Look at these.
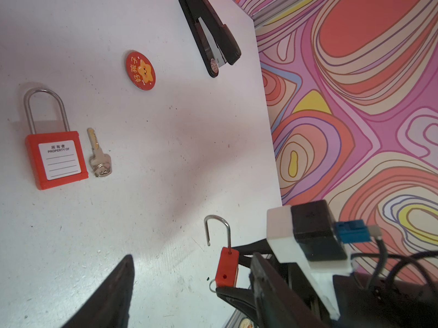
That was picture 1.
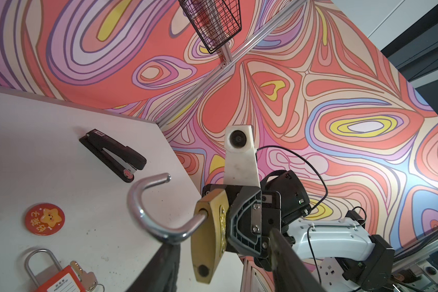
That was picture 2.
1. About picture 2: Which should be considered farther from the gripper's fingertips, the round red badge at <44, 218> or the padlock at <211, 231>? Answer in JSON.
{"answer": "round red badge"}
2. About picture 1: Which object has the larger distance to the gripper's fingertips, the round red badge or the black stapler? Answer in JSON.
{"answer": "black stapler"}
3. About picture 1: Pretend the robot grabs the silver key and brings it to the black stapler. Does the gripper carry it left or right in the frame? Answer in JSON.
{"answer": "right"}
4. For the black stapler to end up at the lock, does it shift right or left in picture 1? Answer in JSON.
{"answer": "left"}
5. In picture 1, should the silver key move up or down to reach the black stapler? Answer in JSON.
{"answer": "up"}
